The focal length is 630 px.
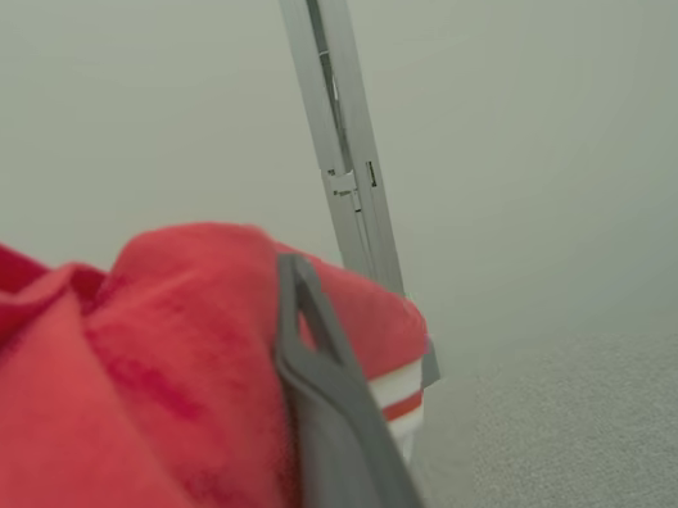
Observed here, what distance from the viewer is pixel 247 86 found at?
2.671ft

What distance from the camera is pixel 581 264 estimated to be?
0.926m

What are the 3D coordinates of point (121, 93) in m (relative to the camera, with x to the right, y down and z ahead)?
(-0.286, -0.212, 0.791)

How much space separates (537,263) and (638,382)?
1.417 ft

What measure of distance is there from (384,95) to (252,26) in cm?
19.5

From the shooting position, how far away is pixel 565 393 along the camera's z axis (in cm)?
51.1

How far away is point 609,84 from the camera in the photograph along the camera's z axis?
0.863m

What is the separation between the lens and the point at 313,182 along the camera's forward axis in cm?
85.9

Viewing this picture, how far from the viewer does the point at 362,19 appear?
31.86 inches

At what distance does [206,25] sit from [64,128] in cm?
23.4

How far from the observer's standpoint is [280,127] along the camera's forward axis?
83.4 cm

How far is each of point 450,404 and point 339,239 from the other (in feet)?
1.209

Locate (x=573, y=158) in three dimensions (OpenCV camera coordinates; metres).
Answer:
(0.305, -0.127, 0.885)

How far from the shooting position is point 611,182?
35.40 inches

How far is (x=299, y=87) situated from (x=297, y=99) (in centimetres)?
1.5

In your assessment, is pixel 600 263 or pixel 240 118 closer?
pixel 240 118

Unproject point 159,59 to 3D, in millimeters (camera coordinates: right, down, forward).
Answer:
(-233, -254, 788)

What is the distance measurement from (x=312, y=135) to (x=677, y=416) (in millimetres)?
536

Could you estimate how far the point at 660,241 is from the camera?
3.046ft

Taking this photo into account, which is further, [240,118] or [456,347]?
[456,347]
